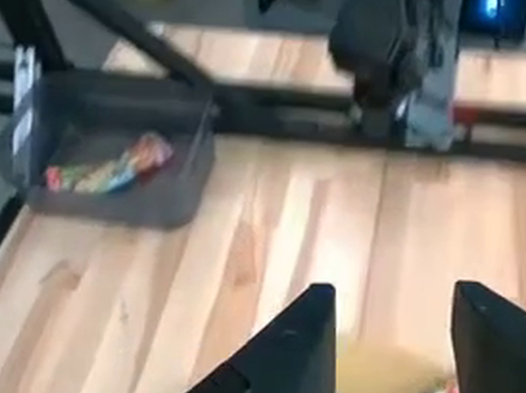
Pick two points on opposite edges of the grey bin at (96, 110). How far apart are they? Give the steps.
Physical size ~ 16.0 cm
Edges: (93, 220), (114, 76)
Apparent size = sqrt((114 - 93)**2 + (220 - 76)**2) = 146 px
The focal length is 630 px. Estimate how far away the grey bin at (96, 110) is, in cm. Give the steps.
Distance = focal length * physical size / apparent size = 630 * 16.0 / 146 = 69.0 cm
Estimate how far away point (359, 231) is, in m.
0.639
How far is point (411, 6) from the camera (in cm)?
58.1
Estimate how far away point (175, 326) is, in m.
0.574
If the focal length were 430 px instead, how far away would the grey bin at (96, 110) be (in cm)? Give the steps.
Distance = focal length * physical size / apparent size = 430 * 16.0 / 146 = 47.1 cm
